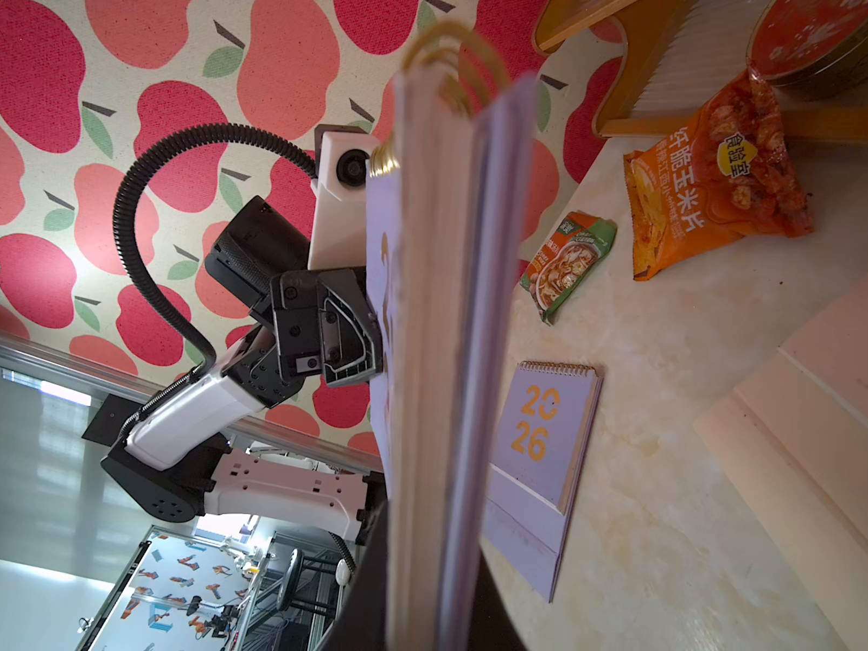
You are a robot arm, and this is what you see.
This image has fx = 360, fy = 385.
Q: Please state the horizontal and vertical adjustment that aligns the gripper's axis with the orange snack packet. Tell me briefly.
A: The move is 23.0 centimetres right and 4.4 centimetres up.
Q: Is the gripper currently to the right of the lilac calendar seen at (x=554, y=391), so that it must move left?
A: no
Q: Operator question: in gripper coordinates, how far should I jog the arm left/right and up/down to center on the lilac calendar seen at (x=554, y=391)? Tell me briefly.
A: It's 15.8 centimetres right and 17.8 centimetres down.
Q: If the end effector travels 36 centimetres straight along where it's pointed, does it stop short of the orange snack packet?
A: no
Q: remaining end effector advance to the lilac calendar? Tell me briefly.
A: 28.3 centimetres.
